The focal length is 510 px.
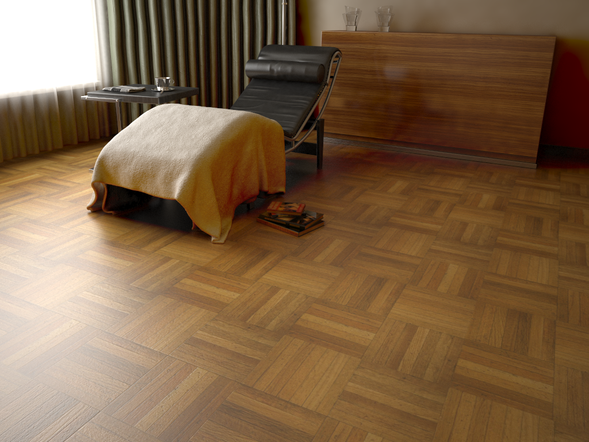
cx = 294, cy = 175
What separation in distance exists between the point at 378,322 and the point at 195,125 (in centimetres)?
134

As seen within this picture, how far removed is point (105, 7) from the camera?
396 centimetres

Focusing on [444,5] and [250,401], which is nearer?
[250,401]

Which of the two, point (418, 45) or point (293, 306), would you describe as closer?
point (293, 306)

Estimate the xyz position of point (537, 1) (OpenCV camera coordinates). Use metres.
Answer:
(1.76, -1.26, 3.69)

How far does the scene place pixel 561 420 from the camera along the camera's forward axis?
4.28ft

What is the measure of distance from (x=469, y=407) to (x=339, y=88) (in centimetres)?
304

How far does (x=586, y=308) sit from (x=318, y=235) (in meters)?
1.11

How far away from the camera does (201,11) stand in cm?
412

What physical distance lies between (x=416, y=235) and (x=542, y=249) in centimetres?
56

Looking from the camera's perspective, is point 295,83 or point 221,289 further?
point 295,83

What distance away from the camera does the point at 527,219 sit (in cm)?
264

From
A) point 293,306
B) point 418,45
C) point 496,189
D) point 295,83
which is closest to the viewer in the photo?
point 293,306

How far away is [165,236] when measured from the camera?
2.36 meters

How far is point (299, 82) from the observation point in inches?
135

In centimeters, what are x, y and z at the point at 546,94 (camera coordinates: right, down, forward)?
(169, -54, 342)

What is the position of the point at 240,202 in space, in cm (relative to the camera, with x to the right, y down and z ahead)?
(-28, 14, 262)

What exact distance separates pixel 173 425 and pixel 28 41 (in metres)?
3.06

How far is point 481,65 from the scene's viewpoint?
3558 millimetres

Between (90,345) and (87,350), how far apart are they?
24 mm

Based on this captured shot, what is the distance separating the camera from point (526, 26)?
3.76 m

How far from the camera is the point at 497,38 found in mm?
3468

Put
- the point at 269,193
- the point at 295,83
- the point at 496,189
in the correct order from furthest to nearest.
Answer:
1. the point at 295,83
2. the point at 496,189
3. the point at 269,193
